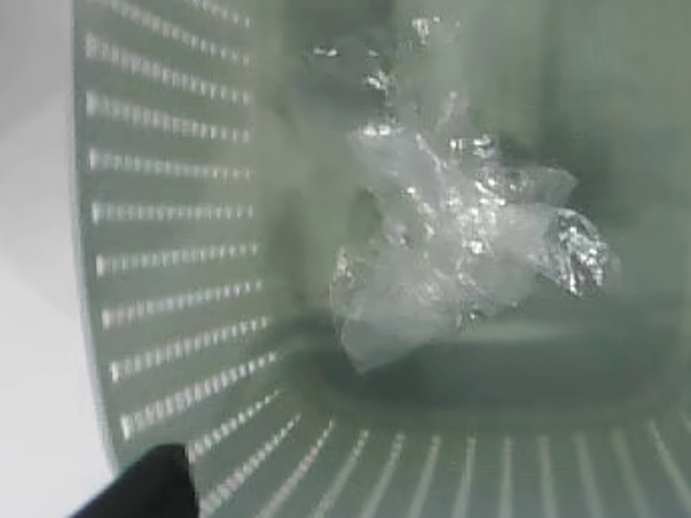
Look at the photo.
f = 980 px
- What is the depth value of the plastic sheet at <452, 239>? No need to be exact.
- 276 mm
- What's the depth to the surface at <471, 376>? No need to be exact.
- 278 mm
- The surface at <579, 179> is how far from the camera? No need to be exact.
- 270 mm
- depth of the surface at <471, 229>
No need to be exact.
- 275 mm
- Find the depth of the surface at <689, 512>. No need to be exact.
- 207 mm
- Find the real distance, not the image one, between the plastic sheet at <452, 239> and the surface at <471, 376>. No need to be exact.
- 39 mm
